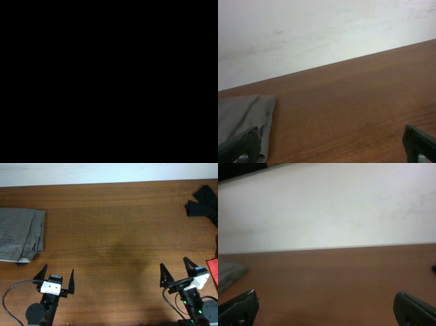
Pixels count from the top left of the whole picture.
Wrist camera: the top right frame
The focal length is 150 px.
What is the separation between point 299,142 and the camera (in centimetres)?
30.9

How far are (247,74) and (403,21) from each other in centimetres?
68.9

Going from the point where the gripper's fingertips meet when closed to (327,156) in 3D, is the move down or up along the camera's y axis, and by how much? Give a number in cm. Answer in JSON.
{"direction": "down", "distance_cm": 10.4}

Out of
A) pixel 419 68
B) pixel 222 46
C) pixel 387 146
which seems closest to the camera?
pixel 387 146

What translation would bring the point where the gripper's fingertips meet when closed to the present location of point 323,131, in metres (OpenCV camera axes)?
(-0.008, 0.077, 0.227)

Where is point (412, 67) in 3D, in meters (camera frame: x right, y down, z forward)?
(0.292, -0.047, 0.492)

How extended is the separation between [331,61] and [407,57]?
0.30 metres

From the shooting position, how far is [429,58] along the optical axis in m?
0.52

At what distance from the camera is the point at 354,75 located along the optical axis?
51.3 cm

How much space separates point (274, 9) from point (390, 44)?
1.630 ft

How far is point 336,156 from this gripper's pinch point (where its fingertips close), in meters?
0.20

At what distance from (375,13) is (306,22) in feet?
0.91

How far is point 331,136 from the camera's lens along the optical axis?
0.31 m

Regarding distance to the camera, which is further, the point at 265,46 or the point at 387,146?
the point at 265,46

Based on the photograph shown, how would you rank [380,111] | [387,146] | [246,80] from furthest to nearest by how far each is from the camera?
[246,80], [380,111], [387,146]

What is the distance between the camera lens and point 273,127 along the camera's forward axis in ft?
1.19

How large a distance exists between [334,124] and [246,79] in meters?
0.45

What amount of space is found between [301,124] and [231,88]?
16.50 inches

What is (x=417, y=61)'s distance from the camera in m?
0.53

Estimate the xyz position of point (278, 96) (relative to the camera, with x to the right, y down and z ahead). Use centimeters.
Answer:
(-15.8, 4.9, 48.3)

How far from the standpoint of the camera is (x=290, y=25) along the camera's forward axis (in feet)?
1.80

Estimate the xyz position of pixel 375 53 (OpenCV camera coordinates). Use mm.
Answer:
(218, -122, 651)

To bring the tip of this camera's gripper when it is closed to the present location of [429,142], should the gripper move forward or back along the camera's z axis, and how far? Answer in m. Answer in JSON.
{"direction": "back", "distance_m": 0.026}

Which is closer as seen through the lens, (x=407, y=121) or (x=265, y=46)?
(x=407, y=121)

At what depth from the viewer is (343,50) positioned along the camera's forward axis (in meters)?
0.63

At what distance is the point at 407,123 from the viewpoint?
299 mm

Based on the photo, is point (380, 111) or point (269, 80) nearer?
point (380, 111)
